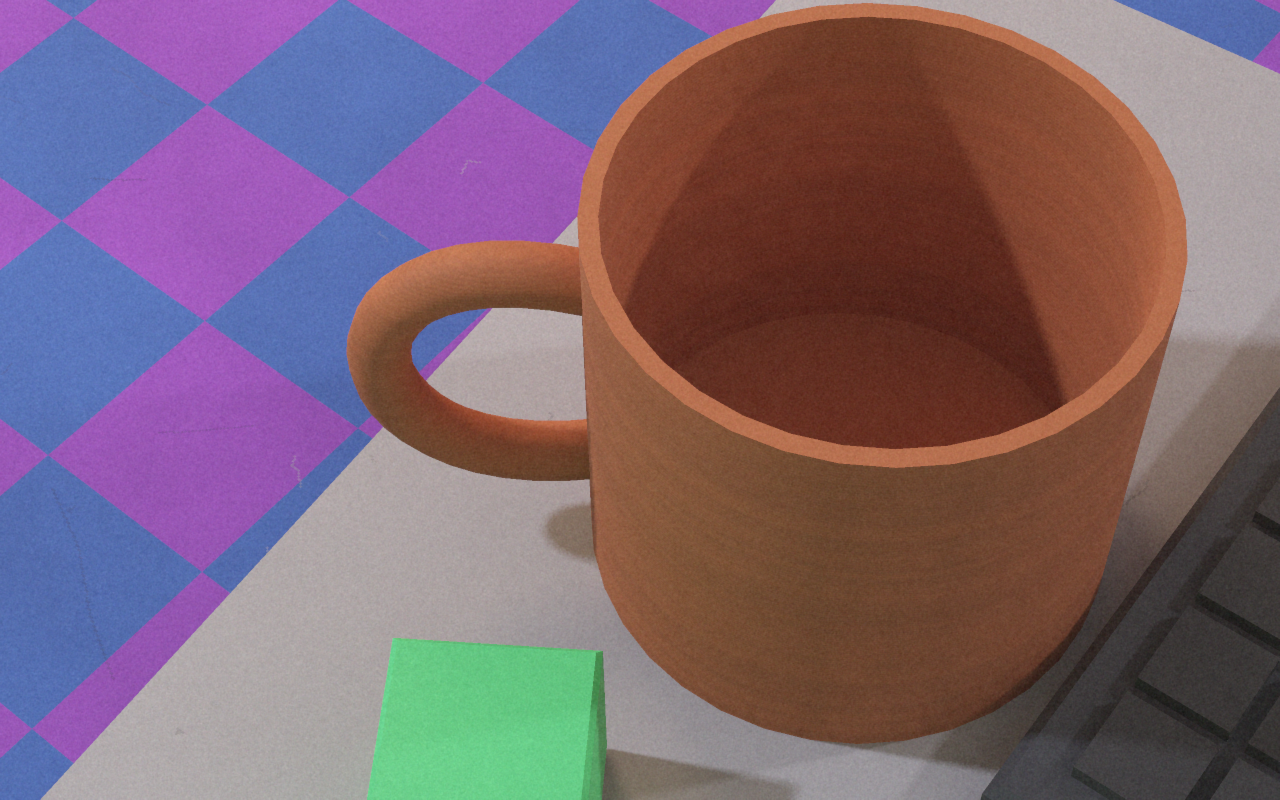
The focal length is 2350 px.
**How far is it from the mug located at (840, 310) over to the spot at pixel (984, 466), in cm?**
10.9

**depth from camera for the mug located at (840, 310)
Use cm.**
41.9

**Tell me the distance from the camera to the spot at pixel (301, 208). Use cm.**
44.1

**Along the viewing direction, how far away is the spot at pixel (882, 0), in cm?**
47.1

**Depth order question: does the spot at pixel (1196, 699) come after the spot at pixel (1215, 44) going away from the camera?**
no

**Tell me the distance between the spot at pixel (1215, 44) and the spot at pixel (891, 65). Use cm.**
12.3

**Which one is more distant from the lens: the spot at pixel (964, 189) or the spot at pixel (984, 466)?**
spot at pixel (964, 189)

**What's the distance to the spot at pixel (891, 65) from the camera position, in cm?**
36.8

